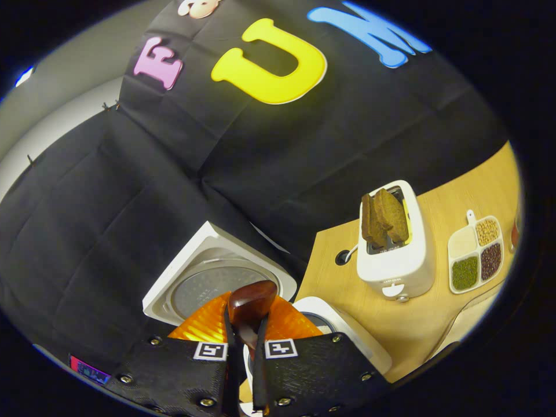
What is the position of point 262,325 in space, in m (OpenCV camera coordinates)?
(-0.006, 0.075, 0.086)

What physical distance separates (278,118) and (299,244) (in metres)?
0.576

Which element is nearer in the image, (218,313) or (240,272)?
(218,313)

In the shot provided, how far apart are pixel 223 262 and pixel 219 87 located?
0.601 meters

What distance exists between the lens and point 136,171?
67.3 centimetres

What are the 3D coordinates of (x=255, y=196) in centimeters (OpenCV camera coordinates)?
(-8.5, -5.2, 71.1)

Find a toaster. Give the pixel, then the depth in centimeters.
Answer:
(395, 255), 24.8 centimeters

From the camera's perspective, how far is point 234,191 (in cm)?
72.4

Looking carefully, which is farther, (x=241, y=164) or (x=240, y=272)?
(x=241, y=164)

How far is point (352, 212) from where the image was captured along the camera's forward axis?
65.5cm

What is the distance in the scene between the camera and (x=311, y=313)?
27.8 centimetres

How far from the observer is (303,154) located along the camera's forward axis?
56.9 cm

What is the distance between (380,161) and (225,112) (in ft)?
1.714

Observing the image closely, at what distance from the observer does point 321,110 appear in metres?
0.447

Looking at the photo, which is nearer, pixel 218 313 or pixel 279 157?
pixel 218 313

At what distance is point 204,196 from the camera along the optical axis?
0.724 meters

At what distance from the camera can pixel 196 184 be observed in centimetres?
70.7

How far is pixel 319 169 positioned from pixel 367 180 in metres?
0.163
